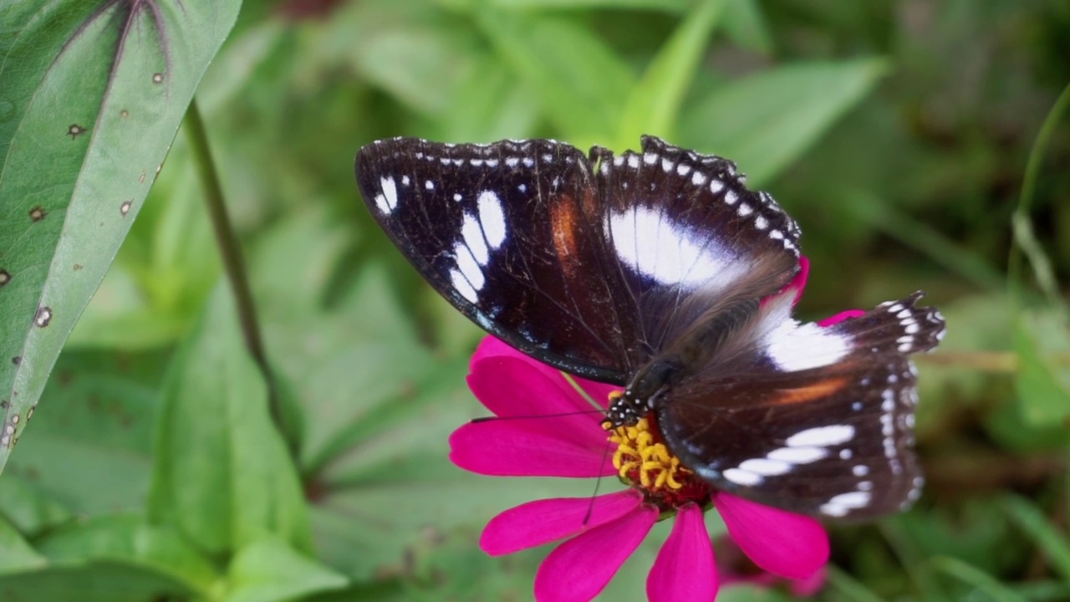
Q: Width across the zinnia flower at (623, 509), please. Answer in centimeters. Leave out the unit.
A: 4.6
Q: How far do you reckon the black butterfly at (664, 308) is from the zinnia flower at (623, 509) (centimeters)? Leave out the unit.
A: 2.7
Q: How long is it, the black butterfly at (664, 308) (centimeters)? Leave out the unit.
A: 7.5
